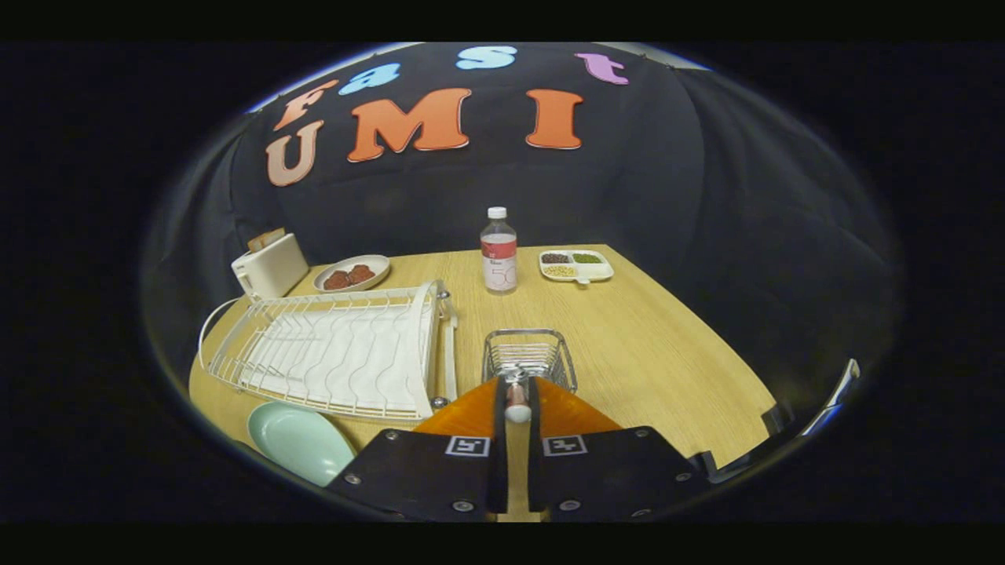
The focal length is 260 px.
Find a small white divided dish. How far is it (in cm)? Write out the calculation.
Location: (575, 266)
Opposite edges: (539, 266), (612, 266)
Size in pixels = 612 - 539 = 73 px
True size ≈ 16.2 cm
Distance = focal length · true size / size in pixels = 260 · 16.2 / 73 = 57.7 cm
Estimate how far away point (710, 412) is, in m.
0.217
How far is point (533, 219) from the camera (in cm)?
71.2
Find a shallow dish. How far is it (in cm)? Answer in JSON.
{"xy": [352, 274], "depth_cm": 52.8}
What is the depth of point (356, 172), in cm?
56.1
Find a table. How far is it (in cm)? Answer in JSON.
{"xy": [652, 345], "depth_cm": 34.3}
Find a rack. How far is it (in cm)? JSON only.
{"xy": [338, 353], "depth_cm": 32.0}
